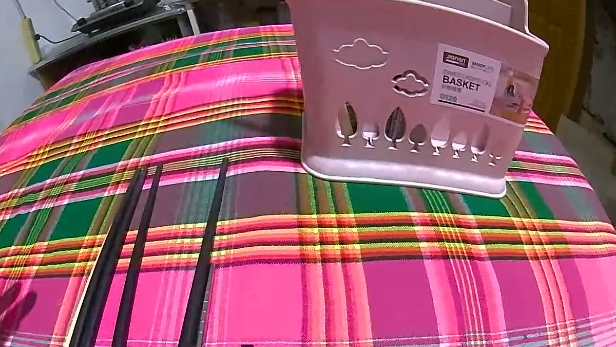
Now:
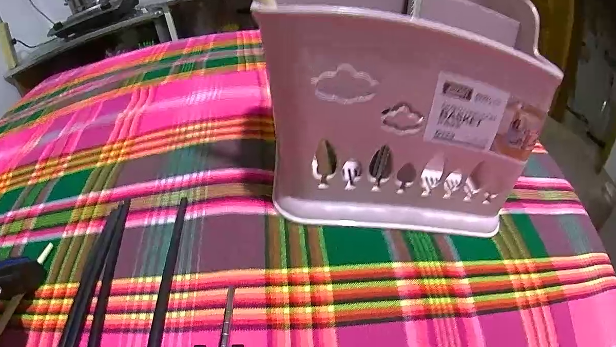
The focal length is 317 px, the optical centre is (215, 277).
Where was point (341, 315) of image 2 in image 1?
[367, 252]
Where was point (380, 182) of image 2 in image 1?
[395, 142]
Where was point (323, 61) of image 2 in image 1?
[342, 36]
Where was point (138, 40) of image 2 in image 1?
[162, 36]
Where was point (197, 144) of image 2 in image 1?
[230, 118]
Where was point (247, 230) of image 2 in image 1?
[279, 184]
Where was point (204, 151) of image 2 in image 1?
[236, 123]
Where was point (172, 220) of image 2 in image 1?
[210, 177]
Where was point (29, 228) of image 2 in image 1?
[69, 191]
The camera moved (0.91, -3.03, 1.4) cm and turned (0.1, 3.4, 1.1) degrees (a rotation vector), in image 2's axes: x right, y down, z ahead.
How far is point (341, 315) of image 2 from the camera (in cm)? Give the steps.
Match in image 1: (367, 252)
Lens distortion: too large to triangulate
Estimated depth ≈ 13.3 cm
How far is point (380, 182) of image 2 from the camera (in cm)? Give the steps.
Match in image 1: (395, 142)
Lens distortion: too large to triangulate
Estimated depth ≈ 13.6 cm
